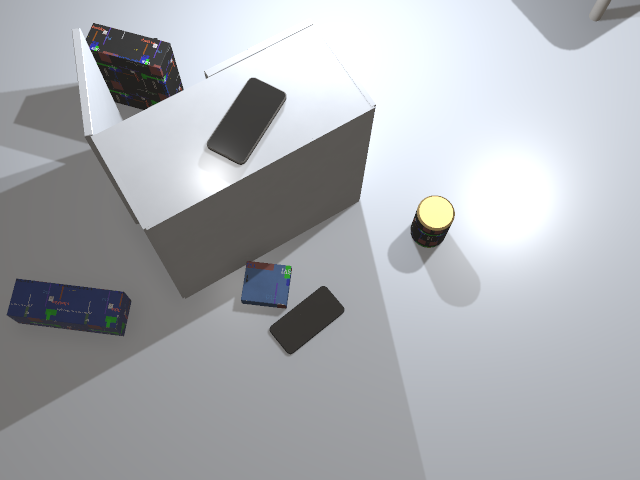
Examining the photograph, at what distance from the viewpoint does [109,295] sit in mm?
1467

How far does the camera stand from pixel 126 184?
1190mm

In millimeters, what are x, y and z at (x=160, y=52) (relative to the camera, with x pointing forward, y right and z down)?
(1495, -311, -365)

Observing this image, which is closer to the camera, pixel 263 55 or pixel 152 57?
pixel 263 55

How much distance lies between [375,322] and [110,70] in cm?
73.6

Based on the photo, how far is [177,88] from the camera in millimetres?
1624

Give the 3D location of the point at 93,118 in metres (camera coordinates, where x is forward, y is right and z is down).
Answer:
(1.249, -0.368, -0.198)

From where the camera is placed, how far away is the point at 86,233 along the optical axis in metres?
1.581

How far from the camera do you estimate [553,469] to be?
1439 millimetres

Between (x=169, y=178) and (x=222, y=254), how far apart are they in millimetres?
277

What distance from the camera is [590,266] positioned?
5.169 feet

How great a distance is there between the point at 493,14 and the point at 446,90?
23.5cm

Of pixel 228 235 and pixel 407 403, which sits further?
pixel 407 403

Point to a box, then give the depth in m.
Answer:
(69, 307), 1.458 m

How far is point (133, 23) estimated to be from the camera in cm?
175.4

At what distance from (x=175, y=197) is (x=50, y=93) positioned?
0.677m

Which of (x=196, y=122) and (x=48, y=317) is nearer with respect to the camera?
(x=196, y=122)

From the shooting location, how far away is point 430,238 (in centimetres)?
152.6
